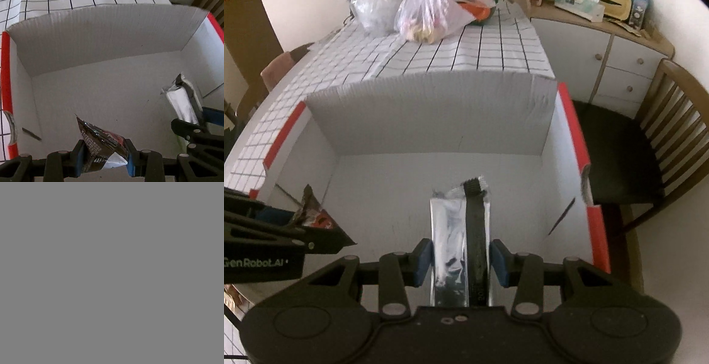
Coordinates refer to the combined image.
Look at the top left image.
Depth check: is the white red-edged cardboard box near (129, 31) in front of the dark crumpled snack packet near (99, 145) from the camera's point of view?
no
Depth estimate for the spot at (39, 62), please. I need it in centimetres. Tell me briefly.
The spot at (39, 62) appears at a camera distance of 21.8 centimetres.
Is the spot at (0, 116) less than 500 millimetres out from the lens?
yes
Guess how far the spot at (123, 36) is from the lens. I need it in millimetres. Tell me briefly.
Along the camera's viewing axis, the spot at (123, 36) is 227 millimetres out.
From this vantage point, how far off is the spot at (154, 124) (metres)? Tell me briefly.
The spot at (154, 124) appears at a camera distance of 0.244 metres.
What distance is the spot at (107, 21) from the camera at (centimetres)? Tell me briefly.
The z-distance from the camera to the spot at (107, 21) is 19.5 centimetres.
